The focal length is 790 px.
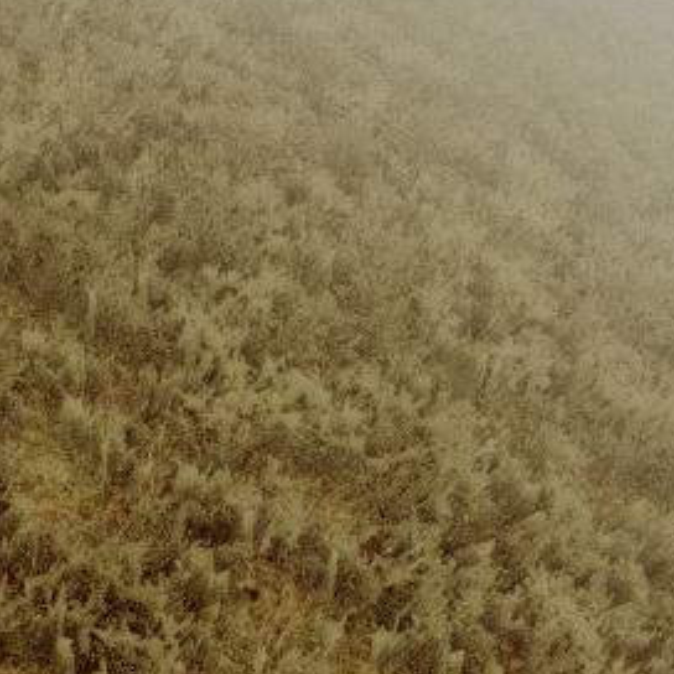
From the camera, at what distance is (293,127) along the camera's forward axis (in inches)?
266

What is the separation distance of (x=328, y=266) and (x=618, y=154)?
4.55m

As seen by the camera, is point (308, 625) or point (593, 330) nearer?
point (308, 625)

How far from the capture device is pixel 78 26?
6484 mm

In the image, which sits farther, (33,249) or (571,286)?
(571,286)

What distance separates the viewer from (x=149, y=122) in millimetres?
6099

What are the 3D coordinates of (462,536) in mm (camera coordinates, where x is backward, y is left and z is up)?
(-4663, -641, -1001)

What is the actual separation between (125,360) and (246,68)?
381cm

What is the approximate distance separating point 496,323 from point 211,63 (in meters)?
3.26

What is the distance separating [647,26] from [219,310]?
12597 millimetres

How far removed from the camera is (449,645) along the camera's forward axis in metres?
4.22

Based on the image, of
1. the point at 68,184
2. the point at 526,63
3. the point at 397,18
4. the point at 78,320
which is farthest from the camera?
the point at 526,63

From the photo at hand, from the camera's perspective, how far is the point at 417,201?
7087mm

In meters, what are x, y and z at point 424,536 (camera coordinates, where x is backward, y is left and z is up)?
(-4.35, -0.42, -0.94)

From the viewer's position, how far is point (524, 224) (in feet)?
22.1

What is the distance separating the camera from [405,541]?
14.3 ft

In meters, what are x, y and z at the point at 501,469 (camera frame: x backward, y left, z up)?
(-4.87, -0.90, -0.69)

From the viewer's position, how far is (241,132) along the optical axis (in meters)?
5.79

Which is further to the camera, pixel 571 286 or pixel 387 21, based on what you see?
pixel 387 21

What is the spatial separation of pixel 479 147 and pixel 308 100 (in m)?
1.80

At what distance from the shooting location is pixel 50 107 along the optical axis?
491cm

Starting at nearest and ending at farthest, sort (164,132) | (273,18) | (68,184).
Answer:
(68,184), (164,132), (273,18)

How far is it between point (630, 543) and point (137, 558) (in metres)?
2.91
